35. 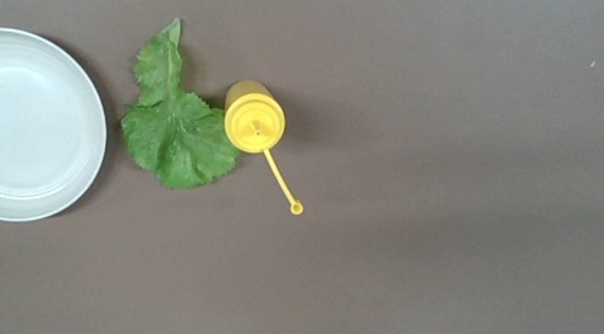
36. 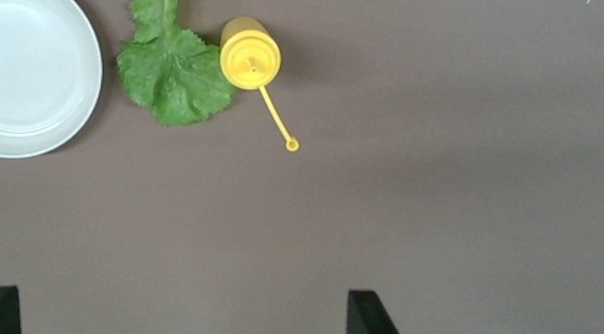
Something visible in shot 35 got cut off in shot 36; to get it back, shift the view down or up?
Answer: Up.
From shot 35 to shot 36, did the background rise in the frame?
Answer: Yes.
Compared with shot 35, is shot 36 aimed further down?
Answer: Yes.
